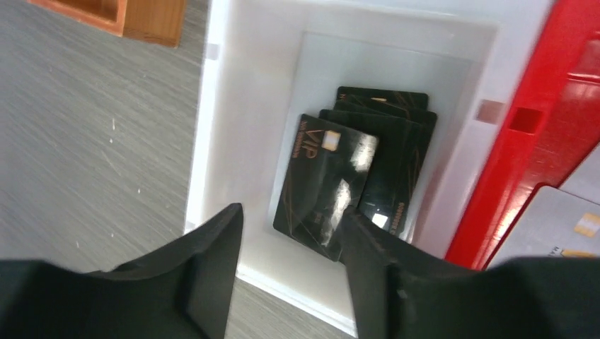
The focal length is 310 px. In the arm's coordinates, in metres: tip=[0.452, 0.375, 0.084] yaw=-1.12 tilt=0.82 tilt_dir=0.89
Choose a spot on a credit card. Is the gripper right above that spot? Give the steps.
Credit card: pixel (334, 148)
Going straight down, the gripper lands at: (325, 189)
Offset right in the picture ≈ 0.006 m
Offset up in the picture ≈ 0.027 m
Picture right, in the arm's axes = (cos(yaw), sin(yaw)) = (cos(-1.12), sin(-1.12)) = (0.436, -0.900)
Picture up, in the arm's axes = (-sin(yaw), cos(yaw)) = (0.900, 0.436)
Move = offset right * picture right + offset up * picture up = 0.006 * (0.436, -0.900) + 0.027 * (0.900, 0.436) = (0.027, 0.006) m
Target = tip + move = (0.452, 0.375) + (0.027, 0.006) = (0.479, 0.381) m
Length of the move = sqrt(0.027^2 + 0.006^2) = 0.028 m
Lined up (within 0.02 m)? 0.028 >= 0.02, so no
